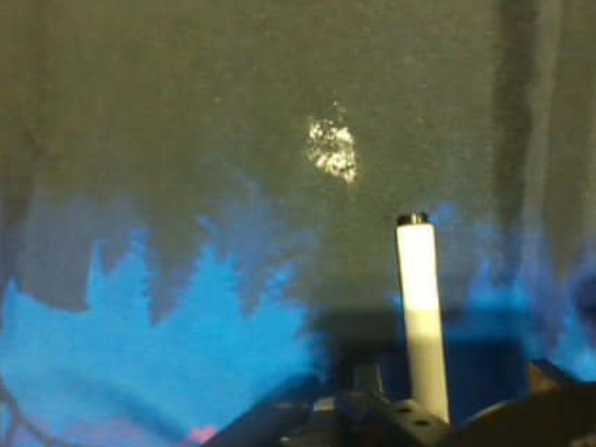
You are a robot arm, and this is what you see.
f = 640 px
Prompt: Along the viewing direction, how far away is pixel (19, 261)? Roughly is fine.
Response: ~29 cm

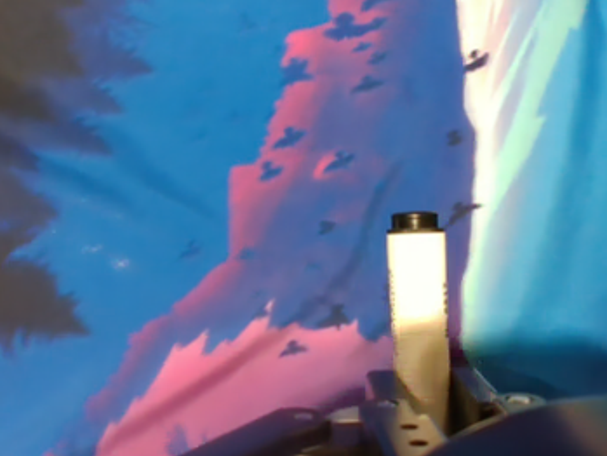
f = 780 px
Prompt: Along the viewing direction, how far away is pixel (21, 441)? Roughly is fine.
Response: ~37 cm

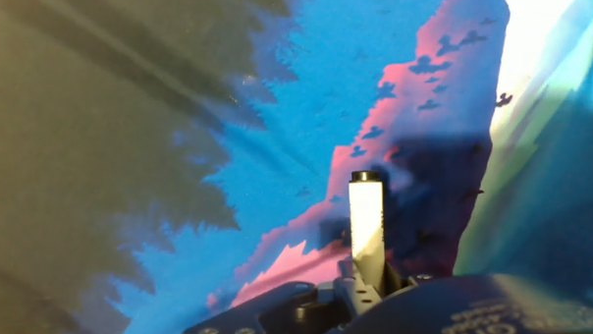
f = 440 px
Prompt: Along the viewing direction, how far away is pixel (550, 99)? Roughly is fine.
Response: ~36 cm

